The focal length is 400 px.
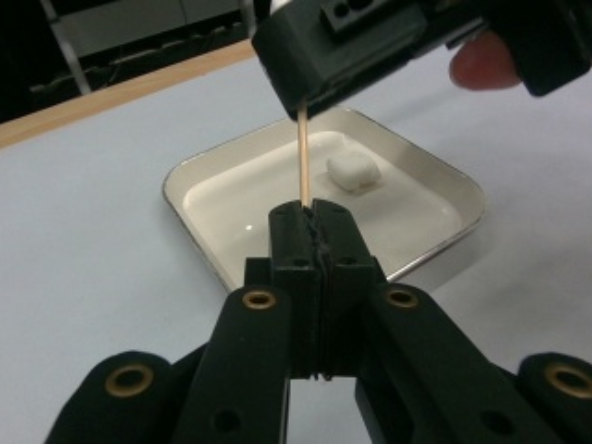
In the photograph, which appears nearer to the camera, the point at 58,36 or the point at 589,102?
the point at 589,102

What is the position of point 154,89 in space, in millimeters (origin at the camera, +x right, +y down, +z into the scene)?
(-154, -144, 426)

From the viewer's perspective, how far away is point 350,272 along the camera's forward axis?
79 mm

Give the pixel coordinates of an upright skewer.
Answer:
[302,158]

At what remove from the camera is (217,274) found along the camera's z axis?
19.6 centimetres

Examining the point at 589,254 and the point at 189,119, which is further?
the point at 189,119

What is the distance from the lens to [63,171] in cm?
29.9

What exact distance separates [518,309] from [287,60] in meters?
0.163

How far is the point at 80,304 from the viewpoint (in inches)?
8.26

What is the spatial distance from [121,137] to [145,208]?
0.100m

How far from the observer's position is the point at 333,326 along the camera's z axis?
0.266ft

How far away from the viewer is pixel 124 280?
22.0 centimetres

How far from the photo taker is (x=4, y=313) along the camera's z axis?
20.8cm

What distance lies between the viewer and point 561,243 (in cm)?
22.3

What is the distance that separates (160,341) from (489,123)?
272mm

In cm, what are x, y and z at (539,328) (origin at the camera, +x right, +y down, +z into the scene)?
(11.0, 4.8, 18.9)

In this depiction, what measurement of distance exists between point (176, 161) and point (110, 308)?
129 millimetres

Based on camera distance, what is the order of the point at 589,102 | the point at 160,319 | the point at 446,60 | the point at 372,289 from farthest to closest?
the point at 446,60 → the point at 589,102 → the point at 160,319 → the point at 372,289
